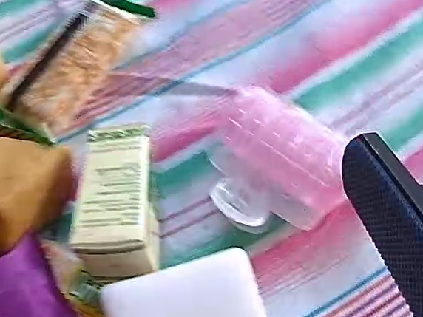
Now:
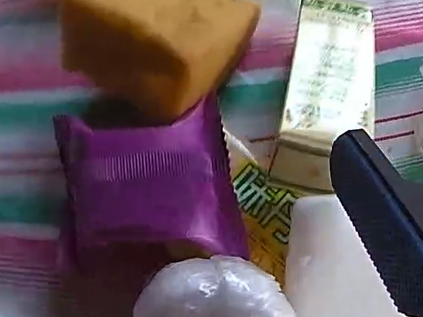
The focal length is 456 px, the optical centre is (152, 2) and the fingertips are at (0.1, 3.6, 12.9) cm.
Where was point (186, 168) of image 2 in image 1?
[23, 282]
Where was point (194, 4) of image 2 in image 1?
[12, 164]
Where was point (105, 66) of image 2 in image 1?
out of view
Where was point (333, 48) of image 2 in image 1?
[112, 170]
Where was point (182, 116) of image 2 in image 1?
[13, 247]
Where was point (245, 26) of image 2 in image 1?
[54, 168]
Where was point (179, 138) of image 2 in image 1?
[15, 262]
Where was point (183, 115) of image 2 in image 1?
[13, 247]
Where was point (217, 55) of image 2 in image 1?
[30, 198]
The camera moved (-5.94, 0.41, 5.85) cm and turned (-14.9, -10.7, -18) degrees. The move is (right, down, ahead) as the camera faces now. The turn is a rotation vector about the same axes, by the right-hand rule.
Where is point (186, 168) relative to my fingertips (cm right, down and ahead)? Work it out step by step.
In image 1: (23, 282)
Lens distortion: too large to triangulate
Depth by eye ≈ 13.4 cm
Right of the camera ≈ 1.1 cm
Down from the camera ≈ 5.1 cm
From the fingertips = (right, down, depth) − fingertips = (1.1, 5.1, 13.4) − (0.1, 3.6, 12.9) = (1.0, 1.5, 0.5) cm
Would closing now pinch that exact spot? maybe
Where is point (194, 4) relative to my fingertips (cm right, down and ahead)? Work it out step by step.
In image 1: (12, 164)
Lens distortion: too large to triangulate
Depth by eye ≈ 17.0 cm
Right of the camera = (x − centre x) × depth / focal length = (194 − 152) × 17.0 / 456 = 1.6 cm
Down from the camera = (y − centre y) × depth / focal length = (4 − 2) × 17.0 / 456 = 0.1 cm
From the fingertips = (right, down, depth) − fingertips = (1.6, 0.1, 17.0) − (0.1, 3.6, 12.9) = (1.5, -3.5, 4.1) cm
Would closing now pinch that exact spot? no
